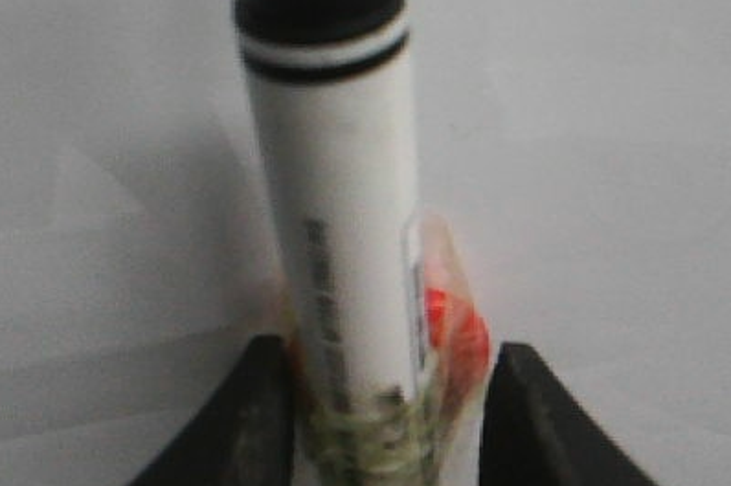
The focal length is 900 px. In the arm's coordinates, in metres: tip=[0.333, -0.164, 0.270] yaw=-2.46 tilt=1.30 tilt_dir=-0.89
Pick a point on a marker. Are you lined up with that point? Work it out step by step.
Marker: pixel (342, 224)
Where the gripper would land if lowered straight down: (392, 406)
Error right in the picture ~ -0.006 m
Error up in the picture ~ -0.008 m, after correcting for the viewing angle (in raw pixels, the point is above the landing spot)
Picture right, in the arm's axes = (cos(yaw), sin(yaw)) = (cos(-2.46), sin(-2.46)) = (-0.777, -0.630)
Picture up, in the arm's axes = (-sin(yaw), cos(yaw)) = (0.630, -0.777)
Move = error right * picture right + error up * picture up = -0.006 * (-0.777, -0.630) + (-0.008) * (0.630, -0.777) = (0.000, 0.010) m
New position = tip + move = (0.333, -0.164) + (0.000, 0.010) = (0.333, -0.154) m
Distance to move = sqrt(0.000**2 + 0.010**2) = 0.010 m
Lined up (within 0.02 m)? 0.010 < 0.02, so yes
